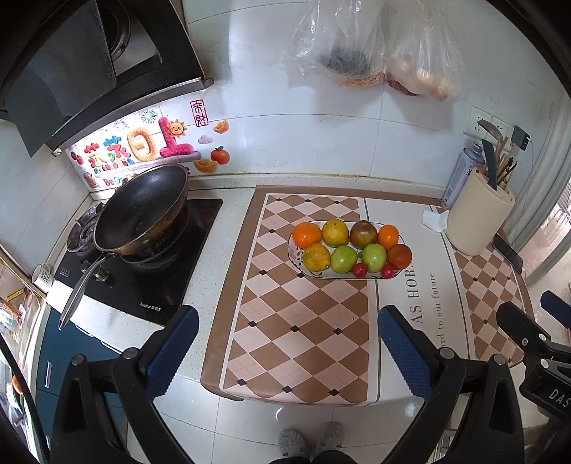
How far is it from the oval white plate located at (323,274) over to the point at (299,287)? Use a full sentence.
The distance from the oval white plate located at (323,274) to the point at (299,287) is 0.057 m.
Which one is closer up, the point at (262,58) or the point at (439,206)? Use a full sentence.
Of the point at (262,58) and the point at (439,206), the lower depth value goes to the point at (262,58).
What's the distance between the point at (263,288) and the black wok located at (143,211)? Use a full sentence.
The distance of the point at (263,288) from the black wok located at (143,211) is about 0.428 m.
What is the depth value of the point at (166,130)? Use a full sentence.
From where the picture was taken, the point at (166,130) is about 0.513 m away.
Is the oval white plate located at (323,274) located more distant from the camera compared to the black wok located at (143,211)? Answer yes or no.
No
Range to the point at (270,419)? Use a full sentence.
The point at (270,419) has a depth from the camera of 0.819 m.
